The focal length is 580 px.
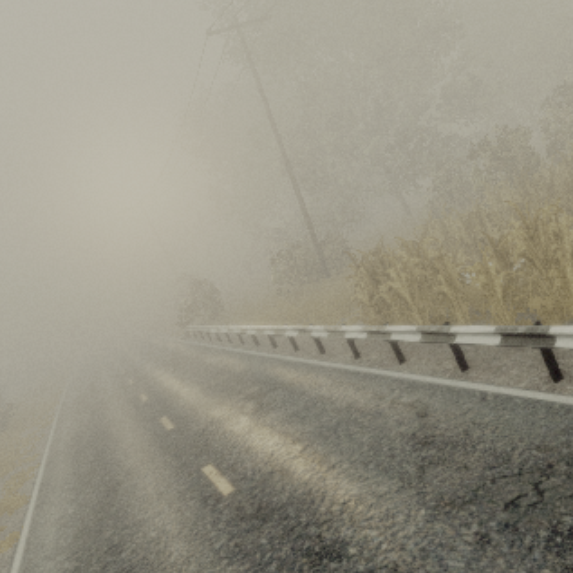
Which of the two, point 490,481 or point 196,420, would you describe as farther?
point 196,420

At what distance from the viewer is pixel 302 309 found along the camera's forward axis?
69.2 feet

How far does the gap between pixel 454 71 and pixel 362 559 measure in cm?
3213

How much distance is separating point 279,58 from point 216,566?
1181 inches

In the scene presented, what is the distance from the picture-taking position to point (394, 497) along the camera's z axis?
610 cm

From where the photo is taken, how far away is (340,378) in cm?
1158

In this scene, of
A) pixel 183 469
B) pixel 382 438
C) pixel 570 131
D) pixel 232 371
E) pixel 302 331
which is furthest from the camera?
pixel 570 131

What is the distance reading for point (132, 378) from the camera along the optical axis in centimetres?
2650

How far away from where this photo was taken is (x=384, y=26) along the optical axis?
32020 millimetres

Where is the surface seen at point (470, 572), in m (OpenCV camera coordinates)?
(1.51, 2.35, 4.45)

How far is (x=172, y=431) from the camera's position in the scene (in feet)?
44.9

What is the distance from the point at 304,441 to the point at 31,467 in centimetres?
1329

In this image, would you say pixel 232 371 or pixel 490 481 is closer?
pixel 490 481

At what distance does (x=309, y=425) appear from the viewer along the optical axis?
9.62 metres

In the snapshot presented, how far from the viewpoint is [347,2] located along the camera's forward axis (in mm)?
31244

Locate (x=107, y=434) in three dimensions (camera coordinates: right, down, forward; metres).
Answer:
(-5.25, 4.46, 17.15)

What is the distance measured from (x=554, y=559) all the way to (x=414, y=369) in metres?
6.31

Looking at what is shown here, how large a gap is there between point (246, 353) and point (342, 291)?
3838 millimetres

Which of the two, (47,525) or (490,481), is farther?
(47,525)

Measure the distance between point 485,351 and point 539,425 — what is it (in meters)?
3.58

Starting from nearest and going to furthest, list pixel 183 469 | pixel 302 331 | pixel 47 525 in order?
pixel 183 469 → pixel 47 525 → pixel 302 331
